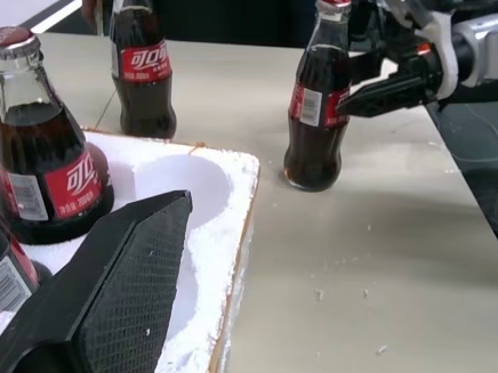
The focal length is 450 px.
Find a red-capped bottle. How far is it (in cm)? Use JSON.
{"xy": [312, 161], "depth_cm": 41.9}
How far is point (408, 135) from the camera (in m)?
0.545
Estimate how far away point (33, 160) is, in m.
0.243
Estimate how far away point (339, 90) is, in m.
0.381
